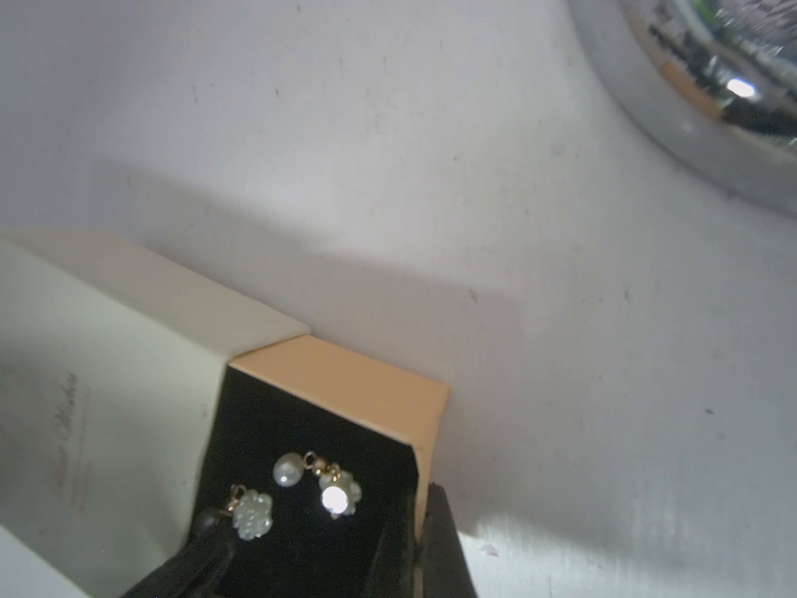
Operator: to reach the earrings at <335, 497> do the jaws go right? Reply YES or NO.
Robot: NO.
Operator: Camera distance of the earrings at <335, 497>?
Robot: About 0.092 meters.
